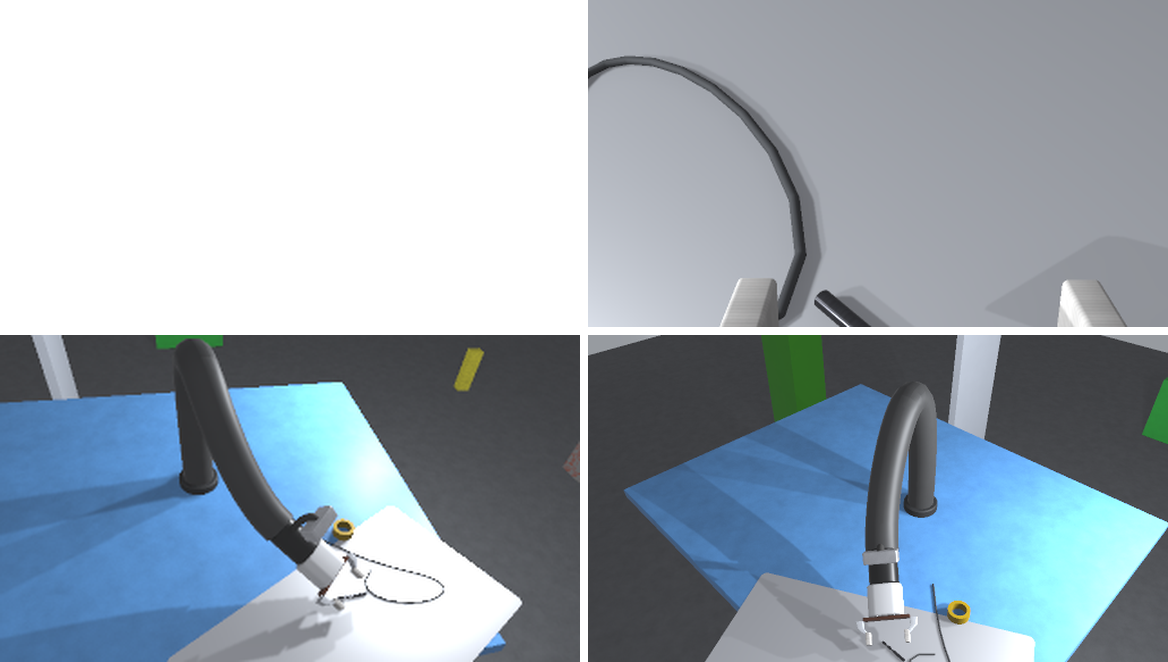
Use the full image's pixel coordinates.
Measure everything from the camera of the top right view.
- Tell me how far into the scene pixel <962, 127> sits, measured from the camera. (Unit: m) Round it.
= 0.23
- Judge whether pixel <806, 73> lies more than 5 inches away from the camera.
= yes
